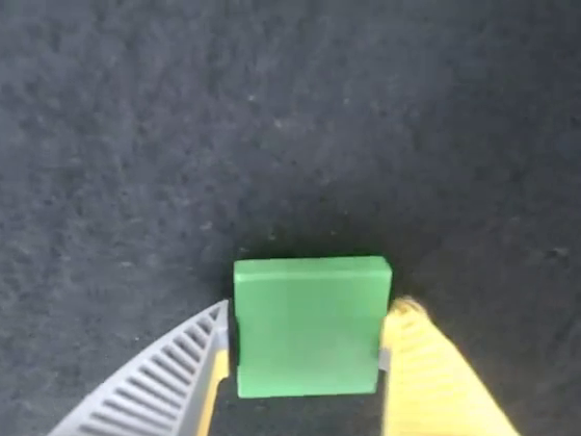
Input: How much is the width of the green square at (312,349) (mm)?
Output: Approximately 33 mm.
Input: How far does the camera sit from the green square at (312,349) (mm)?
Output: Approximately 112 mm.
